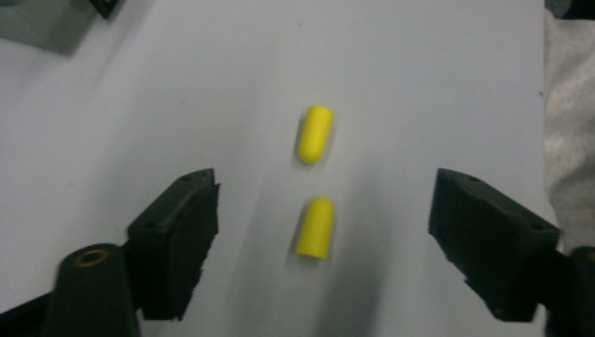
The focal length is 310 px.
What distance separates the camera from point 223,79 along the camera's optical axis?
0.150m

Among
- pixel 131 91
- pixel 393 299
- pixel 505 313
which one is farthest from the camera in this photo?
pixel 131 91

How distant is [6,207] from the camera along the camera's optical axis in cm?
12.8

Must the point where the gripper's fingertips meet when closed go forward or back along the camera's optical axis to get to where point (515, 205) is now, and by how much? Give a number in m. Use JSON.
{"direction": "back", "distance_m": 0.041}

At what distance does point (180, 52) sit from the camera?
0.154 meters

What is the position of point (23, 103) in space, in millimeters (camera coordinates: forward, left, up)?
(141, 128, 31)

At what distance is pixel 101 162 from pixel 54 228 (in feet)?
0.107

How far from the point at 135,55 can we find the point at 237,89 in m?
0.055

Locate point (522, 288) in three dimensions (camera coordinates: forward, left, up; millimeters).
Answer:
(67, -50, -27)

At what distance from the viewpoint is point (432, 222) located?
9.4cm

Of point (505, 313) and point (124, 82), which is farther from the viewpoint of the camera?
point (124, 82)

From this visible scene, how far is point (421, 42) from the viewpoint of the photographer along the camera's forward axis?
16.2 cm

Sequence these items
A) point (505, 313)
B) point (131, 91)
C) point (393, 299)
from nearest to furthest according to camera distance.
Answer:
point (505, 313), point (393, 299), point (131, 91)

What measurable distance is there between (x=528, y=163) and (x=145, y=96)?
0.186 meters

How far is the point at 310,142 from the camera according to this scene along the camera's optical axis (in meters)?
0.131

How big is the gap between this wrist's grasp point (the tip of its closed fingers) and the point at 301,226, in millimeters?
26

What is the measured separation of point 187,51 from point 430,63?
126 mm

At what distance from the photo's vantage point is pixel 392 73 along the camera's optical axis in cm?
15.6

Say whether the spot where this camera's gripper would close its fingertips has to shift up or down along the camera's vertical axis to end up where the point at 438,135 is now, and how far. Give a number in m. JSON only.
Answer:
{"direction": "up", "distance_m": 0.024}

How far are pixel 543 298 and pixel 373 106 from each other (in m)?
0.104

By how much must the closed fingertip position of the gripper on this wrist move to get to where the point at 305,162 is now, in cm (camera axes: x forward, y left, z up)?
(2.0, 0.6, 1.0)

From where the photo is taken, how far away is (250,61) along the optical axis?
6.06 inches

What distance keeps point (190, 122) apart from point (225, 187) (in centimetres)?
3.6

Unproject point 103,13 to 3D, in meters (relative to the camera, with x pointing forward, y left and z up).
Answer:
(0.147, 0.094, 0.075)

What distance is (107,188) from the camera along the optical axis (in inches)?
5.19

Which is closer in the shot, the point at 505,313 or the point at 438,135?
the point at 505,313

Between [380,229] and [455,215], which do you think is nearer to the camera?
[455,215]
